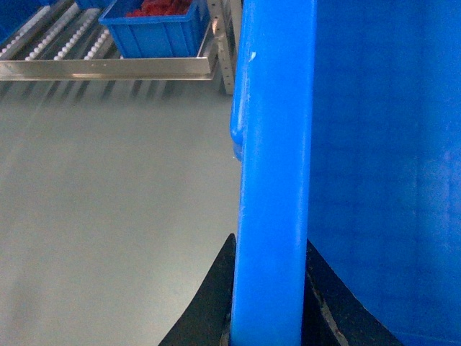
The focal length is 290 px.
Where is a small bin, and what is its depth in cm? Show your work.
Location: (155, 32)
Edges: (108, 29), (205, 29)
Size in pixels = 205 − 108 = 97 px
True size ≈ 36.6 cm
Depth = focal length × true size ÷ size in pixels = 290 × 36.6 ÷ 97 = 109.4 cm
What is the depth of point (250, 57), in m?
0.072
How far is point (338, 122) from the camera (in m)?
0.224
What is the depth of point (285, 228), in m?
0.066
